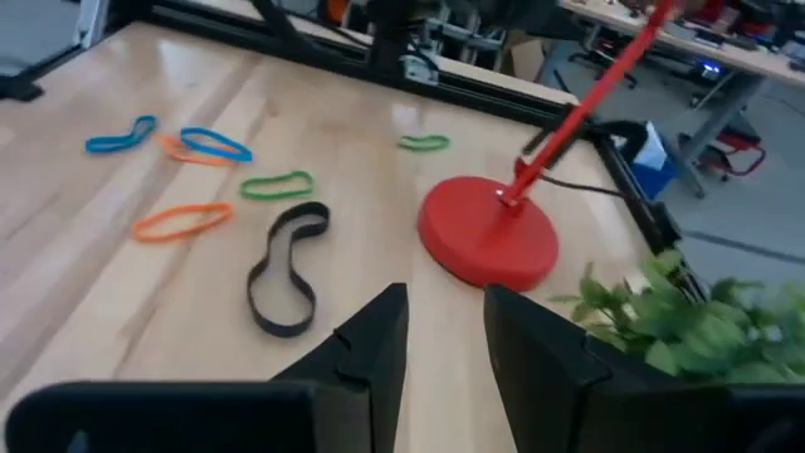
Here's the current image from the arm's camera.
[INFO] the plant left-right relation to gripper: Right.
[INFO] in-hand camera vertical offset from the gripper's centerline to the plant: 68 millimeters down.
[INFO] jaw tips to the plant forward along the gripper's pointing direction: 75 millimeters.
